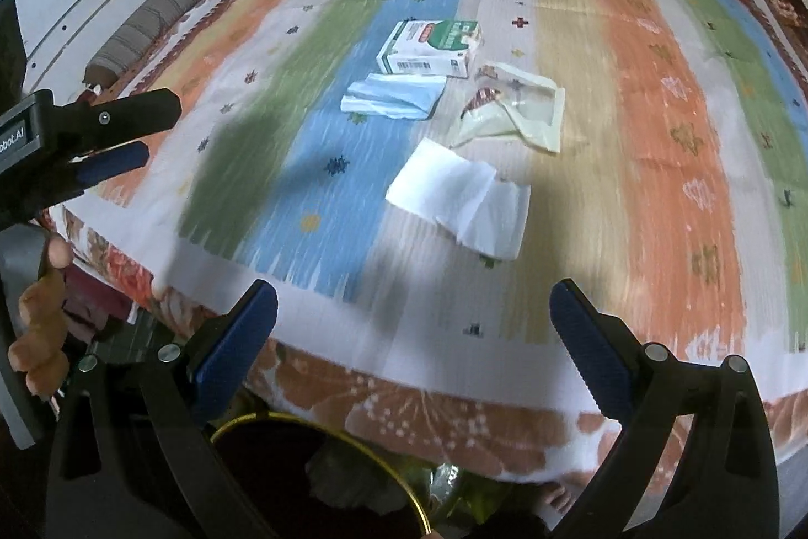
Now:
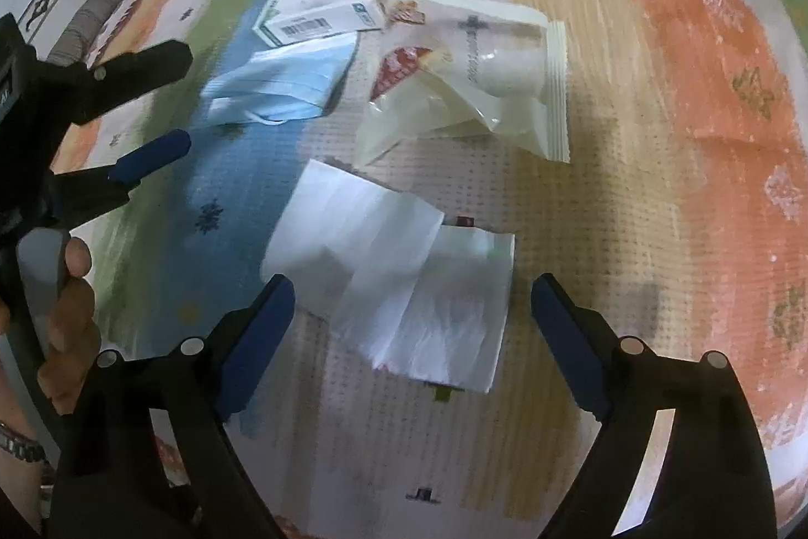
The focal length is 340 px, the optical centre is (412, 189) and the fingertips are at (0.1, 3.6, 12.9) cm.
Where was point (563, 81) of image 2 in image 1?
[560, 116]
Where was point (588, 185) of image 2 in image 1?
[569, 169]
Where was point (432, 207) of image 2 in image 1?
[490, 167]
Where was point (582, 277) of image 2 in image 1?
[564, 211]
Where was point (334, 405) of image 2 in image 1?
[423, 270]
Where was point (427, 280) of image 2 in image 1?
[486, 202]
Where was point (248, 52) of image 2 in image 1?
[365, 72]
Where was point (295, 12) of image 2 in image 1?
[410, 55]
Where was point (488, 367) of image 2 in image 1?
[515, 248]
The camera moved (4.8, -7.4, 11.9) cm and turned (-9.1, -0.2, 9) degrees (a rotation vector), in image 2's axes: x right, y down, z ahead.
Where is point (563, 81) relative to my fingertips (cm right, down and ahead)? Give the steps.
Match in image 1: (560, 116)
Lens distortion: too large to triangulate
Estimated depth: about 12.6 cm
Right of the camera: about 6.3 cm
Down from the camera: about -4.5 cm
From the fingertips = (right, down, depth) - fingertips = (6.3, -4.5, 12.6) - (0.1, 3.6, 12.9) = (6.2, -8.1, -0.3) cm
Between the fingers? no
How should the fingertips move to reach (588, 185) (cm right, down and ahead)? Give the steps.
Match in image 1: (569, 169)
Lens distortion: noticeable, but triangulation still works here
Corrected for the turn = (569, 169) rotated by (9.1, 0.2, -9) degrees = (565, 89)
Disparity in y = 89 - 185 = -96 px
Pixels from centre = 89 - 189 = -100 px
Depth = (focal length * move down - pixels from centre * move ahead) / disparity = (340 * (-7.4) - (-100) * 11.9) / (-96) = (-2516 - (-1190)) / (-96) = -1326 / (-96) = 13.8 cm
Right of the camera: about 7.9 cm
Down from the camera: about -0.2 cm
From the fingertips = (right, down, depth) - fingertips = (7.9, -0.2, 13.8) - (0.1, 3.6, 12.9) = (7.8, -3.8, 0.9) cm
Between the fingers? no
